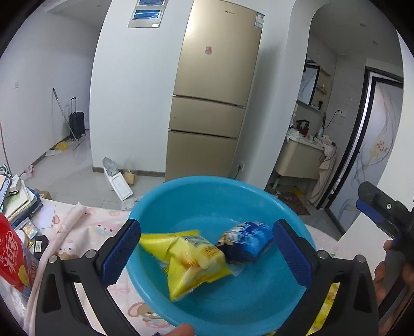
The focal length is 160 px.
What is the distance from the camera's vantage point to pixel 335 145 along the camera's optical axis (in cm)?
156.9

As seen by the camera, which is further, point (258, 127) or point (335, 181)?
point (335, 181)

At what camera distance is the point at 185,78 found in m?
0.897

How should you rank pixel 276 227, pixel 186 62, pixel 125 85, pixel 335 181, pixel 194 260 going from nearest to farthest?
1. pixel 276 227
2. pixel 194 260
3. pixel 186 62
4. pixel 125 85
5. pixel 335 181

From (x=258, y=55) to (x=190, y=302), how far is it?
193.9 centimetres

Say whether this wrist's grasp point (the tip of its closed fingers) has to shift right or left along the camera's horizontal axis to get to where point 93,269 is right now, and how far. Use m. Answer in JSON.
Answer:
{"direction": "left", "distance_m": 0.052}

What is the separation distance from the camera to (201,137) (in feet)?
3.729

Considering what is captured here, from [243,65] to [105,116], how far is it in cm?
142.3

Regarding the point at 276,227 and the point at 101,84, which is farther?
the point at 101,84

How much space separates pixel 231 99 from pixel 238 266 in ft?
3.383

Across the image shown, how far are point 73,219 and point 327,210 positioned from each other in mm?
2586

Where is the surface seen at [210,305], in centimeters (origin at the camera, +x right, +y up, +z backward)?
(0.6, -22.2, -20.3)

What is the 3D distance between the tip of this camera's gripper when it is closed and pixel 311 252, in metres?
0.087

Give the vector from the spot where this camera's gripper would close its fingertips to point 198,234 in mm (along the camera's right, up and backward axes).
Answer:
(-15, -69, -132)

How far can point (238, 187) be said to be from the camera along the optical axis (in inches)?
15.44

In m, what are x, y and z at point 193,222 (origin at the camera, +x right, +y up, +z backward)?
(-0.032, -0.114, -0.361)

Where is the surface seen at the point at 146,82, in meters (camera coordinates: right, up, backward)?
(-0.583, 0.894, -1.278)

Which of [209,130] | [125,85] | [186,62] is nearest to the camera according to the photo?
[186,62]

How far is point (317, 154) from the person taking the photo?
1.481 m

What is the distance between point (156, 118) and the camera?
58.89 inches

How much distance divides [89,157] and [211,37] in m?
2.183

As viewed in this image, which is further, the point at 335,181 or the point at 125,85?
the point at 335,181

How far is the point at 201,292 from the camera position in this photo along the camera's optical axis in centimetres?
22.4

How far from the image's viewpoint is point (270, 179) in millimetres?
2099

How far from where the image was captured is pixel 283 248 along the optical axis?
0.287ft

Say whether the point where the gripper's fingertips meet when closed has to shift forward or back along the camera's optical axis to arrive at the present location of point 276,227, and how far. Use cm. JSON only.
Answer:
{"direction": "back", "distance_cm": 2.9}

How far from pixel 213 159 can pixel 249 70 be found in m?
0.737
